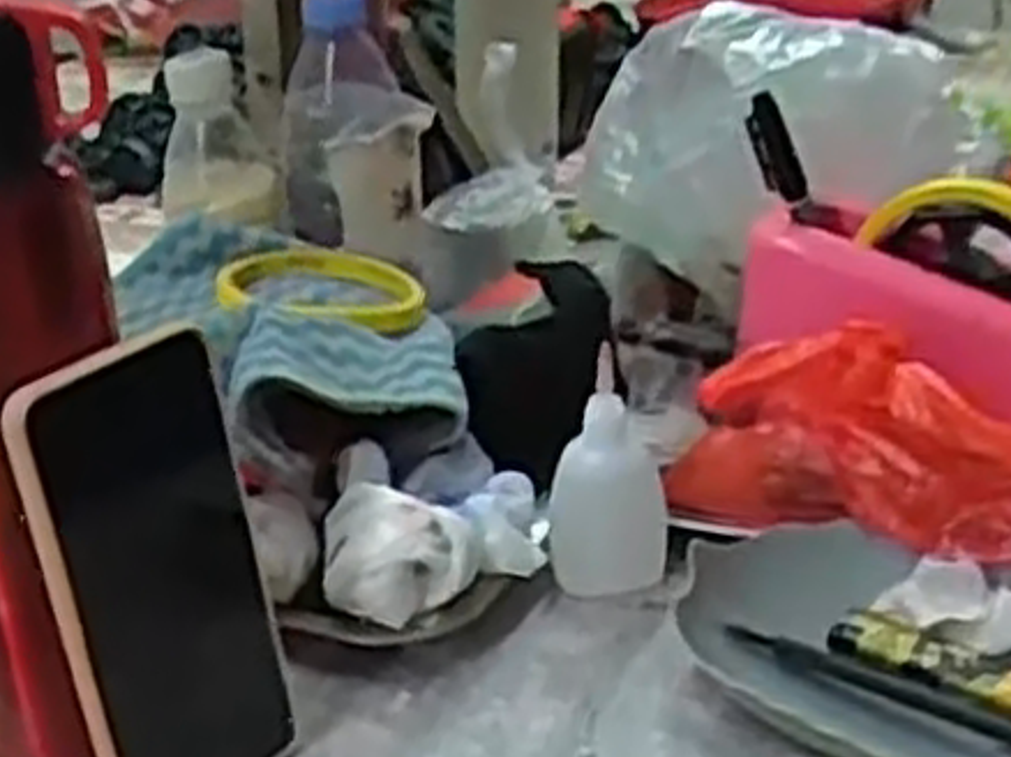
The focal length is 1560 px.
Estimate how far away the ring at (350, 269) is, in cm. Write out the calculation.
Opposite edges: (219, 269), (427, 303)
True size ≈ 9.5 cm
Apparent size = √((427 - 219)² + (303 - 269)²) = 211 px
Distance from the camera = focal length × true size / apparent size = 1560 × 9.5 / 211 = 70.2 cm
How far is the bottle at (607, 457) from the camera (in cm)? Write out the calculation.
Opposite edges: (608, 347), (607, 597)
True size ≈ 9.9 cm
Apparent size = √((608 - 607)² + (597 - 347)²) = 250 px
Distance from the camera = focal length × true size / apparent size = 1560 × 9.9 / 250 = 61.8 cm
